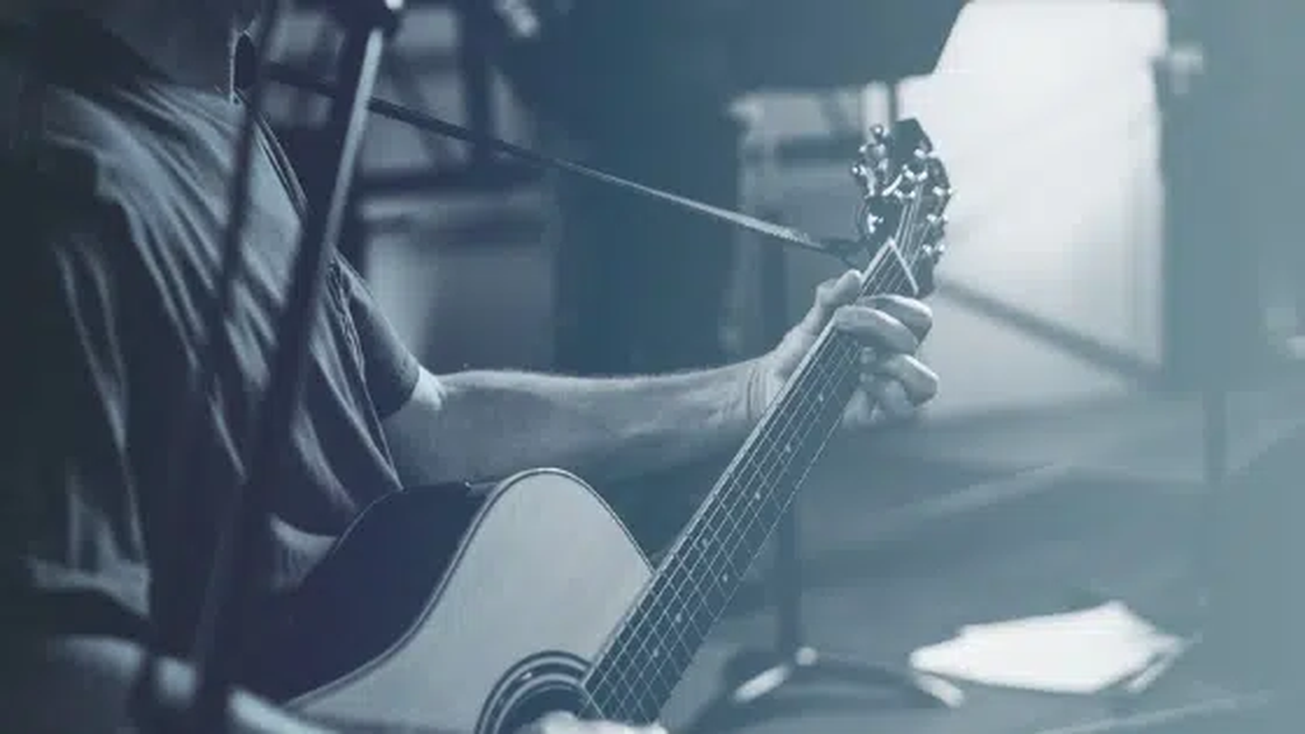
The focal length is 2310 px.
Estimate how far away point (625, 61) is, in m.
2.26
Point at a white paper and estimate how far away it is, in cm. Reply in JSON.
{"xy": [1052, 651], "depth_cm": 250.0}
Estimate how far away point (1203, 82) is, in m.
2.73
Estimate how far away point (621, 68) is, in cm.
226.8
